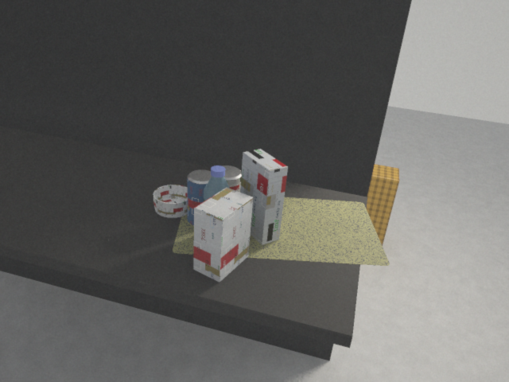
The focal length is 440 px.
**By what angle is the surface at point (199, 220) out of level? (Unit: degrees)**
90°

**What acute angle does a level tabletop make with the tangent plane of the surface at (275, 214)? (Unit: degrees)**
90°

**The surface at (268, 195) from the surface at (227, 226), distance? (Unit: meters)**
0.146 meters

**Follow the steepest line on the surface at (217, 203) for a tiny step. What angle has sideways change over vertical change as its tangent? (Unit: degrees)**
90°

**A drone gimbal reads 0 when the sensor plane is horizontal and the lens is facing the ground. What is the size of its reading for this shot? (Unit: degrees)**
61°

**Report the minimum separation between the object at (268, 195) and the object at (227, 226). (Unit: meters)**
0.053 meters

